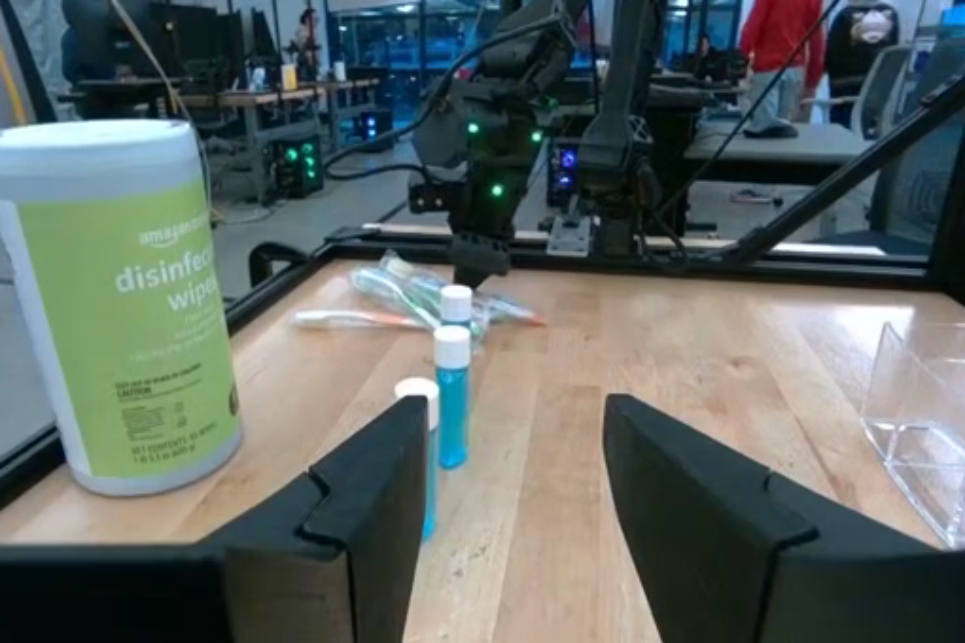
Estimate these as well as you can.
alignment move for the green wipes canister @ <97, 180>, in cm? Left: 19.5 cm / up: 1.1 cm
Tool tip moves 9.5 cm along its heading. Still short of the green wipes canister @ <97, 180> afterwards? Write 1 for yes and 0 for no. 1
